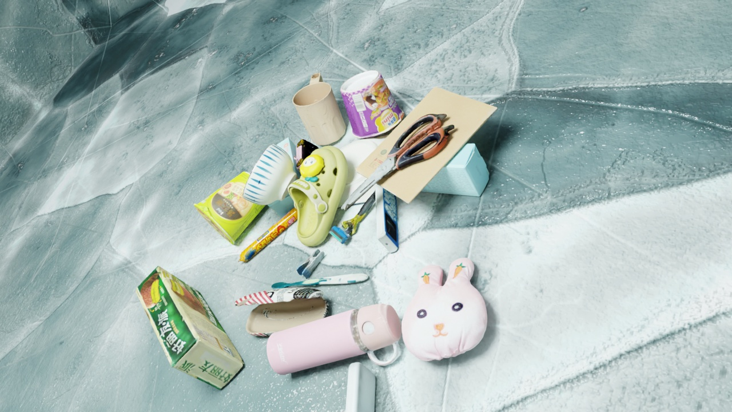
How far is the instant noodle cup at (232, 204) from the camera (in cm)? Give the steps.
Opposite edges: (197, 209), (249, 174)
Real size across the view: about 12.9 cm
Size in pixels = sqrt((249 - 197)^2 + (209 - 174)^2) = 63 px
Focal length: about 520 px
Depth = focal length * real size / size in pixels = 520 * 12.9 / 63 = 106.5 cm
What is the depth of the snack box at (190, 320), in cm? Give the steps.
Opposite edges: (149, 273), (222, 388)
Real size across the view: about 23.7 cm
Size in pixels = sqrt((222 - 149)^2 + (388 - 273)^2) = 136 px
Depth = focal length * real size / size in pixels = 520 * 23.7 / 136 = 90.6 cm
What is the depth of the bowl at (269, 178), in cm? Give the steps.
Opposite edges: (286, 150), (258, 204)
Real size across the view: about 11.2 cm
Size in pixels = sqrt((286 - 258)^2 + (204 - 150)^2) = 61 px
Depth = focal length * real size / size in pixels = 520 * 11.2 / 61 = 95.5 cm
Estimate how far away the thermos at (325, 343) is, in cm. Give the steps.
Opposite edges: (266, 345), (401, 333)
Real size across the view: about 19.9 cm
Size in pixels = sqrt((401 - 266)^2 + (345 - 333)^2) = 136 px
Depth = focal length * real size / size in pixels = 520 * 19.9 / 136 = 76.1 cm
